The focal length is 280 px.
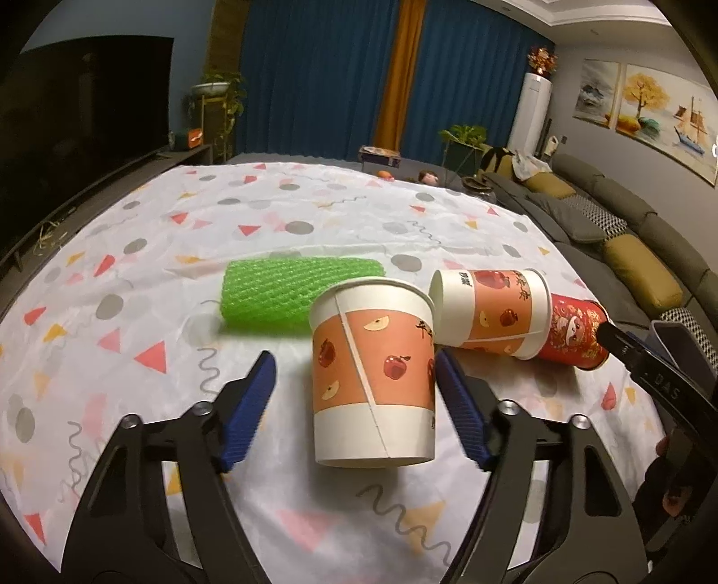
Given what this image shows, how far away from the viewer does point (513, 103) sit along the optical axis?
2.32m

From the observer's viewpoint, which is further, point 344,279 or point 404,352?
point 344,279

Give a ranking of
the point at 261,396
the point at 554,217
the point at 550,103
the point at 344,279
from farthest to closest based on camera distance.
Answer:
the point at 550,103 → the point at 554,217 → the point at 344,279 → the point at 261,396

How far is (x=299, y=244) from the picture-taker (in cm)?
26.8

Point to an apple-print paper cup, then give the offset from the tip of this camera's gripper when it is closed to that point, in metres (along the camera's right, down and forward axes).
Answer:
(375,375), offset (0.008, 0.000, -0.028)

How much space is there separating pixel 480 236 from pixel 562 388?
0.24m

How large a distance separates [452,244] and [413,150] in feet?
9.80

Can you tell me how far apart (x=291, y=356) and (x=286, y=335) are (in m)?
0.02

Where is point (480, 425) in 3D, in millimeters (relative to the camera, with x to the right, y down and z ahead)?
(37, 41, 68)

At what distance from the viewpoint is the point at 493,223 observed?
41.0 cm

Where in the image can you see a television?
(81, 103)

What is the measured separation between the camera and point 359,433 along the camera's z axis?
9.0 centimetres

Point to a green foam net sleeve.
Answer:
(287, 294)

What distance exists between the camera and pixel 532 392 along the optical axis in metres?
0.17

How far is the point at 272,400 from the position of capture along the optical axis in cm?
14.2

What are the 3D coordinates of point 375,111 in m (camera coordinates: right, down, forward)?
(0.214, -1.919, 2.559)

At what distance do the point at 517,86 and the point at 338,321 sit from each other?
3.68 m

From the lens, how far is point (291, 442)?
125mm

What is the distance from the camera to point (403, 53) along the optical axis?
2111 millimetres

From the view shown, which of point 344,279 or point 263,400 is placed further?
point 344,279
